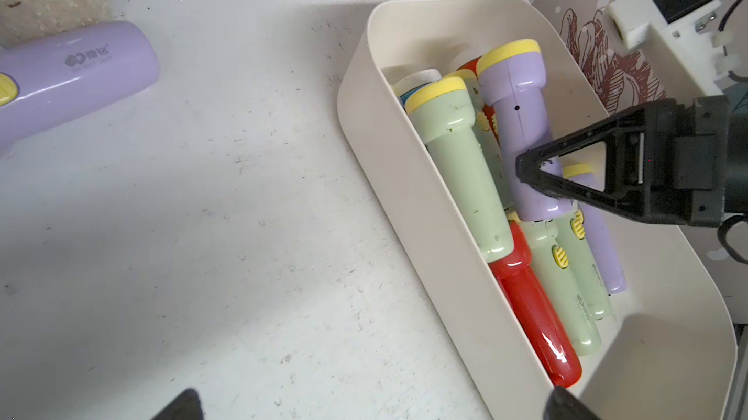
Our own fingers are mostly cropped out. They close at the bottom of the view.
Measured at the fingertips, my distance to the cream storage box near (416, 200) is 149 mm.
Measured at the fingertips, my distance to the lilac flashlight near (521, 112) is 225 mm.
